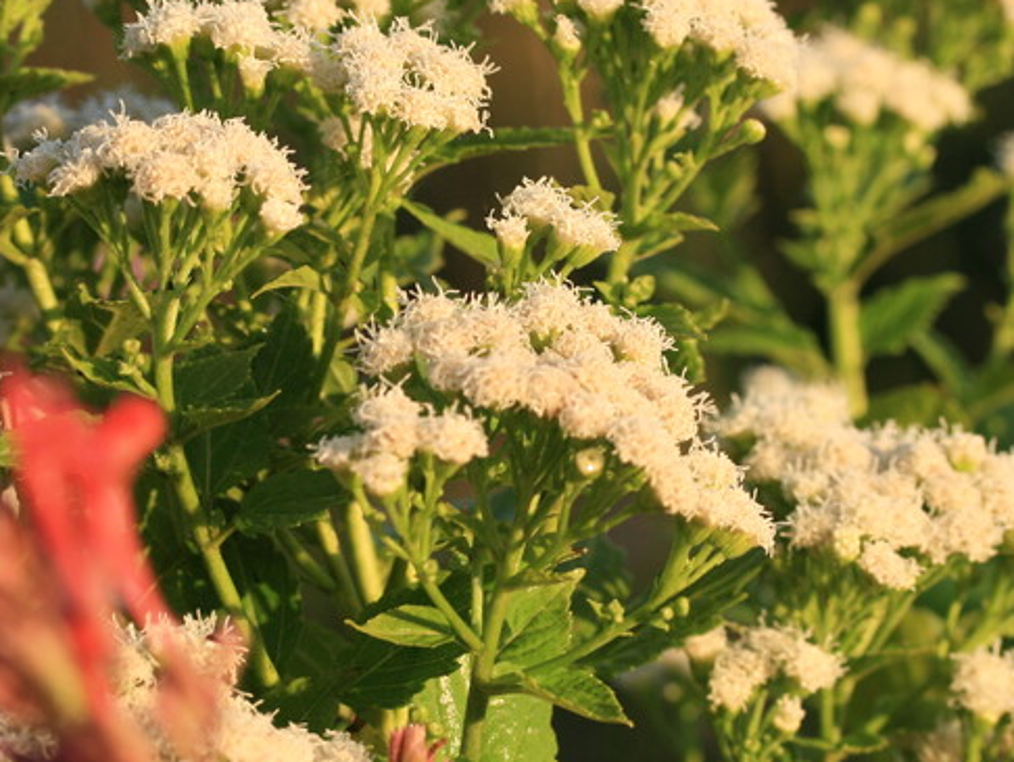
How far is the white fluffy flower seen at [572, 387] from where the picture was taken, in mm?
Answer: around 404 millimetres
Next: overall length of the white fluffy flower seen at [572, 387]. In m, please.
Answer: around 0.056 metres
